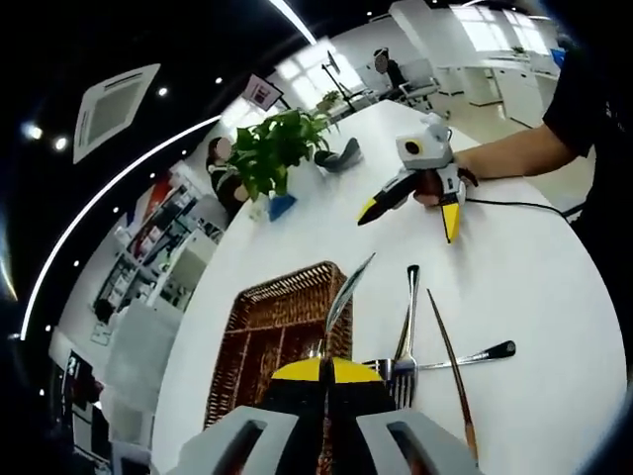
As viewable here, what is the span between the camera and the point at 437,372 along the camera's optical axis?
180 millimetres

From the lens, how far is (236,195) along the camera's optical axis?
1267 millimetres

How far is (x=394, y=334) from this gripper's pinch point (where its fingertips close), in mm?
155

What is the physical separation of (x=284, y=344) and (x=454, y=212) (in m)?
0.28

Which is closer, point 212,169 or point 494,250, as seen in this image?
point 494,250

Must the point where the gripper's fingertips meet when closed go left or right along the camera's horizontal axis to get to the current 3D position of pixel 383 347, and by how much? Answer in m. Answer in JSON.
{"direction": "right", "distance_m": 0.073}

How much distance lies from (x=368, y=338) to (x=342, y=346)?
37 mm

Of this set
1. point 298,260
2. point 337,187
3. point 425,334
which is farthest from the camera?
point 337,187

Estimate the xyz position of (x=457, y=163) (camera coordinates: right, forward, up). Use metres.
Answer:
(0.195, 0.246, 0.139)

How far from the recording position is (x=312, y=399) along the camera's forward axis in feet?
0.21

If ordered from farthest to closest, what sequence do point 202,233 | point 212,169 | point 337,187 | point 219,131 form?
point 219,131 → point 202,233 → point 212,169 → point 337,187

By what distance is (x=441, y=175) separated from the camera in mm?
250

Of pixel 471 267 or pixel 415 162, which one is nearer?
pixel 471 267

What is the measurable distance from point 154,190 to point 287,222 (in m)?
5.11

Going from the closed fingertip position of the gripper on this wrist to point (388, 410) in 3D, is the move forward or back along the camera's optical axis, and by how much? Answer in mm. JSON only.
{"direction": "back", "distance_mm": 67}

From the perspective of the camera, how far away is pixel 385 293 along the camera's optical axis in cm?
29.0

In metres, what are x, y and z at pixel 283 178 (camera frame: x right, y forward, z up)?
(-0.132, 0.587, 0.234)

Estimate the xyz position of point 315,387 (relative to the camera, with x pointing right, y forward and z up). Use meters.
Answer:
(-0.005, 0.073, -0.053)

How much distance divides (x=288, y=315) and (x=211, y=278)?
0.57 m

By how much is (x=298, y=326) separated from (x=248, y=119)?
5266 millimetres

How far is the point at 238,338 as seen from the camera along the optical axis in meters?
0.36

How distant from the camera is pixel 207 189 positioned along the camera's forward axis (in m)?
4.61

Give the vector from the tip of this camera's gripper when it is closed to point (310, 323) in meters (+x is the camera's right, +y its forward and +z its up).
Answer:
(-0.021, 0.145, -0.038)

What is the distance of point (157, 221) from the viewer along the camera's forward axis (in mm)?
2875

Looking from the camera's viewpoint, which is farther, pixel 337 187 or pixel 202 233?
pixel 202 233

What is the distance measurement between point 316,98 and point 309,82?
1.406ft

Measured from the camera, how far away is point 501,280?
7.54 inches
